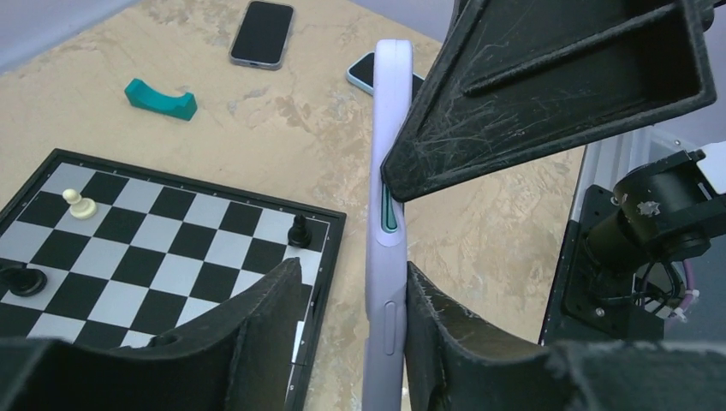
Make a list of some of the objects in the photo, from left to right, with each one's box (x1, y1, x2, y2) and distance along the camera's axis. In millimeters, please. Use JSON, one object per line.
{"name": "black and white chessboard", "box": [0, 150, 345, 402], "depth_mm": 338}
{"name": "black chess piece", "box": [0, 266, 47, 297], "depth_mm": 298}
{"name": "white chess pawn", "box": [62, 189, 97, 219], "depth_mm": 345}
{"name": "teal plastic part", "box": [124, 79, 197, 121], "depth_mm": 444}
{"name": "black smartphone", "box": [229, 0, 294, 69], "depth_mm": 541}
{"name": "black chess piece", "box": [288, 215, 312, 248], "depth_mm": 364}
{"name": "black smartphone", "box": [346, 51, 424, 100], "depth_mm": 540}

